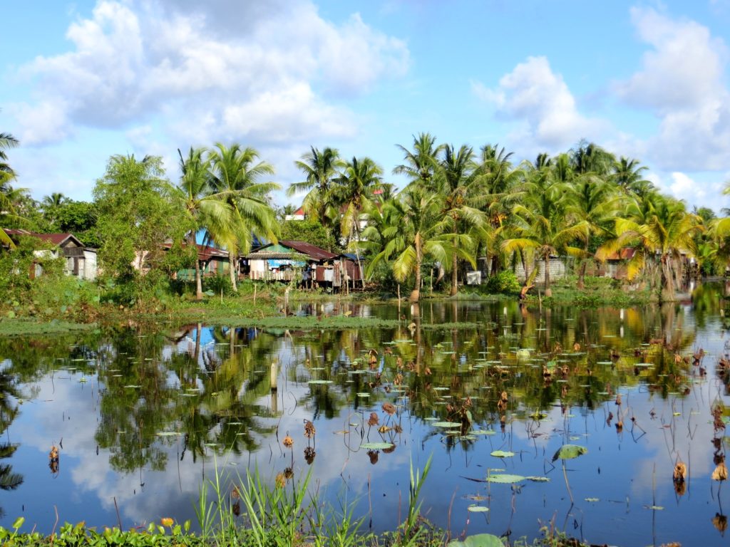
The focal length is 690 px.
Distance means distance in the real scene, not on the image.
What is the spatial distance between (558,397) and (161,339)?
12.6 m

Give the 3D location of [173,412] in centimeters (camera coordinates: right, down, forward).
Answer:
(-295, 213, 1067)

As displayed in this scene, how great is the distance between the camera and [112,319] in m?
25.8

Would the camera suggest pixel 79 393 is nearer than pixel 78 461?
No

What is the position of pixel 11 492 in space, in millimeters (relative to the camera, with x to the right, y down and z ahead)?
(-3763, 2331, 7371)

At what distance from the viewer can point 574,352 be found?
657 inches

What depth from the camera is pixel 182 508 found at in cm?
689

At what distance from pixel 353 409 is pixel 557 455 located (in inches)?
154

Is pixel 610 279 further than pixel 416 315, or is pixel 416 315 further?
pixel 610 279

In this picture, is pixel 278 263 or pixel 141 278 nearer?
pixel 141 278

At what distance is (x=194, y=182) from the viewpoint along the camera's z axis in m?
34.9

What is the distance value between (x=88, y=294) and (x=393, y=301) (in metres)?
16.3

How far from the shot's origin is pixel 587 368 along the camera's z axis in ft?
47.1

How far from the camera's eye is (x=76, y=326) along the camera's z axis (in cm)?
2266

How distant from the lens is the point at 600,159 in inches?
2048

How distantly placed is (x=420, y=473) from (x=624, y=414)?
4128 mm

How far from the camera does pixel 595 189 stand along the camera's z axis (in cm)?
3972

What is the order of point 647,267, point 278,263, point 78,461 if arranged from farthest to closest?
point 278,263, point 647,267, point 78,461

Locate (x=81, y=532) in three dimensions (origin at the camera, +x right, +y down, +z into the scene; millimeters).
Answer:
(-2214, 2025, 5418)

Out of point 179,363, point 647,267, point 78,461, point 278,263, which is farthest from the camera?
point 278,263

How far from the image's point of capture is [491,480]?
726 cm

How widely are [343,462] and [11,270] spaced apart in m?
21.6

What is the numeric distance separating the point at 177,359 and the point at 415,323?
10.6 metres
